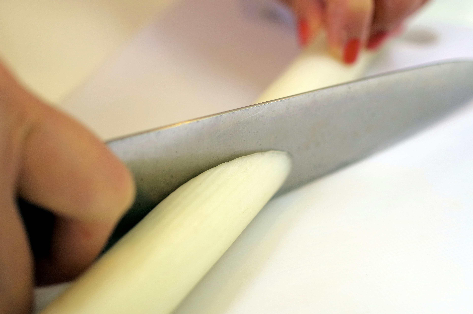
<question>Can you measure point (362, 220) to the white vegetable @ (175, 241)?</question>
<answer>8.2 centimeters</answer>
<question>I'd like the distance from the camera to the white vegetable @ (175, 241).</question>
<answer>16.3 centimeters</answer>
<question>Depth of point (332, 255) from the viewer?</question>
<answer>19.3 centimeters</answer>
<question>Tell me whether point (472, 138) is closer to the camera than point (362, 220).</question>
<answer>no</answer>
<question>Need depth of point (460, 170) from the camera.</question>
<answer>22.5 centimeters</answer>
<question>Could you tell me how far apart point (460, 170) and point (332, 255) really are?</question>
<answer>7.7 centimeters</answer>
